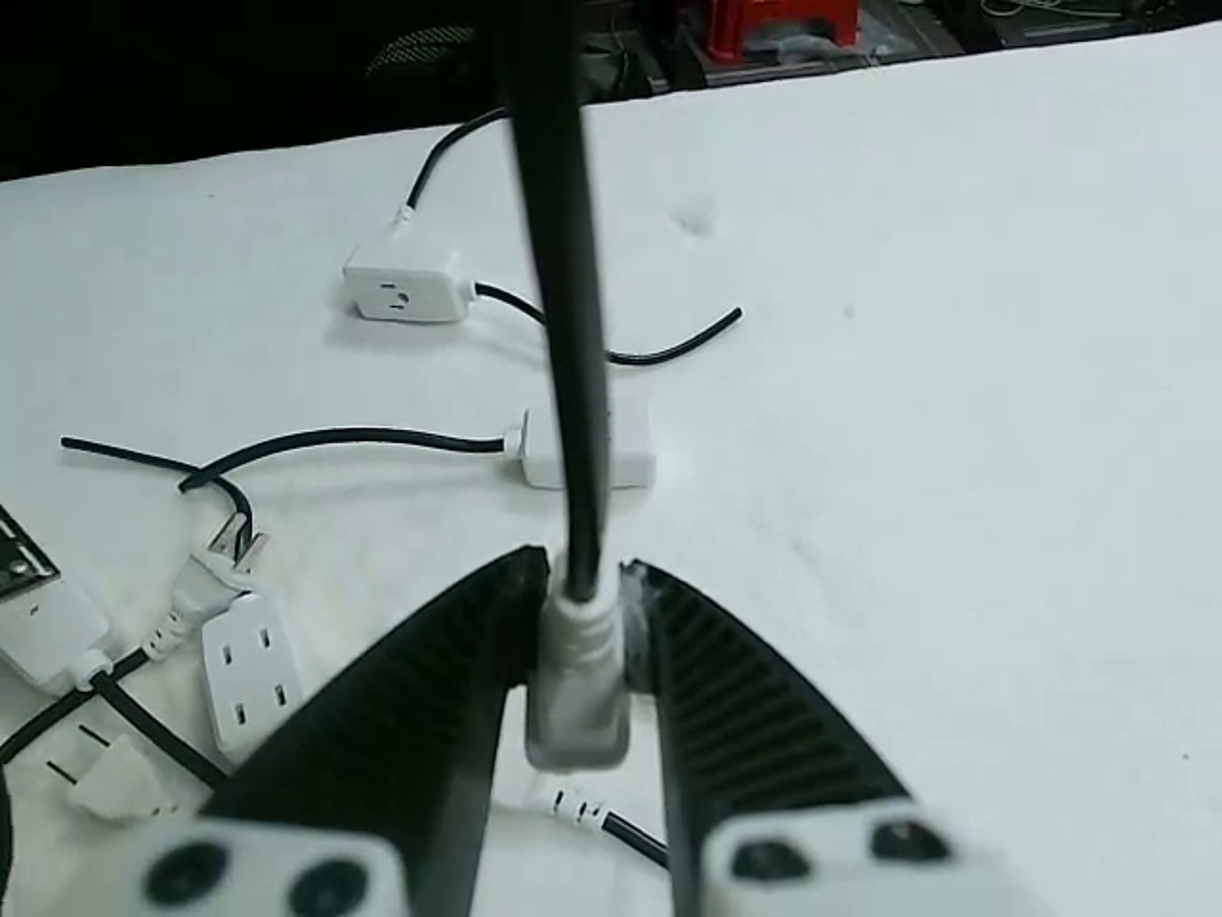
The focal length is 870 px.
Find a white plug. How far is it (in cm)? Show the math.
Location: (571, 698)
Edge pixels: (537, 664), (625, 669)
Size in the image = √((625 − 537)² + (669 − 664)²) = 88 px
Physical size ≈ 1.2 cm
Distance from the camera = focal length × physical size / size in the image = 870 × 1.2 / 88 = 11.9 cm
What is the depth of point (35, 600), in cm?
29.3
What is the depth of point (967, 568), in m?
0.290
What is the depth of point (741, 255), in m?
0.397
